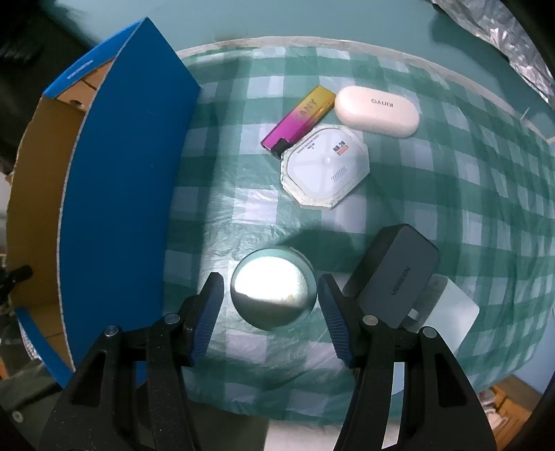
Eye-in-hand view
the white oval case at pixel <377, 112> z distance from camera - 13.2 cm.
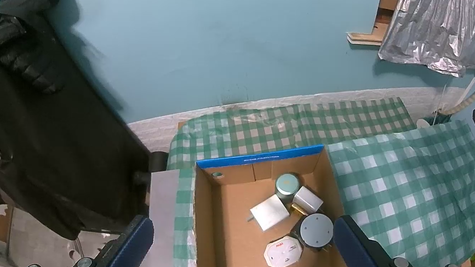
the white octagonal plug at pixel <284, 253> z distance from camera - 35.9 cm.
